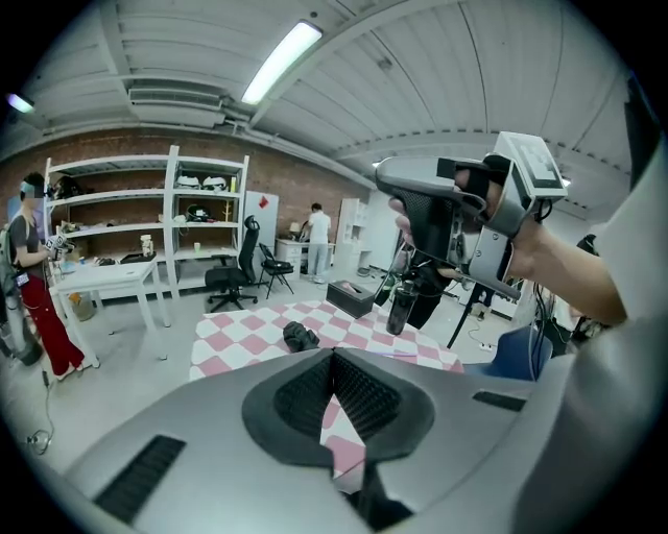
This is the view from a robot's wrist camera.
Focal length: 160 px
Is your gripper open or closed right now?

Its jaws are open.

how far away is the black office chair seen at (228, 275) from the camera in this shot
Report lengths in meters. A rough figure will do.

1.6 m

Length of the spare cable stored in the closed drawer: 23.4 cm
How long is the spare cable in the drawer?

23.4 cm

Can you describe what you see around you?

I'm in a large workroom with a brick wall, white metal shelves and a pale ceiling. In front of me is a table with a pink and white checked cover holding a dark box and a crumpled black item, and someone's hand holds a grey handheld device to the right. Further back, there are black chairs, a person in white by a desk, and a person in red trousers at a white table on the left.

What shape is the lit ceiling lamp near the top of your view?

A long, thin rectangle

